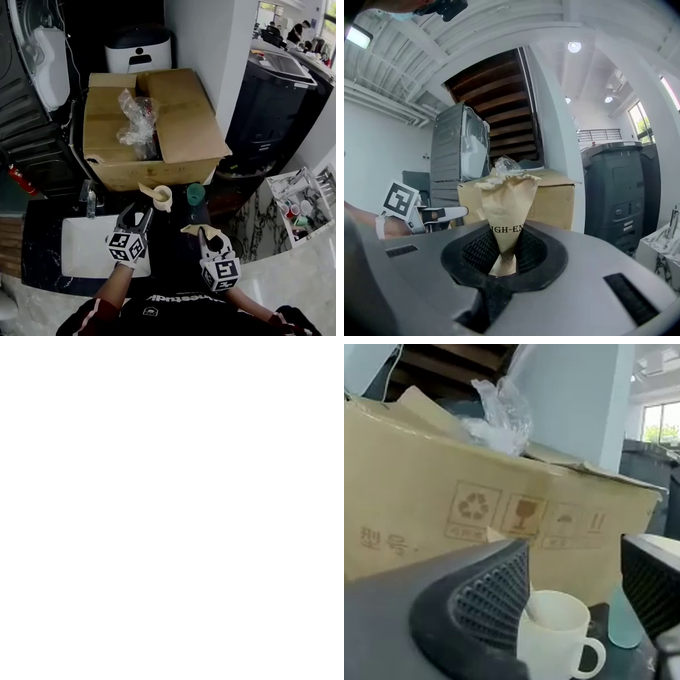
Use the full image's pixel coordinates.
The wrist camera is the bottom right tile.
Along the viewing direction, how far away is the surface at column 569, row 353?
78.0 cm
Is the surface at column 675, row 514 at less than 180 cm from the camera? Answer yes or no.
yes
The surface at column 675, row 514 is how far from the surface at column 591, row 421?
96.6 cm
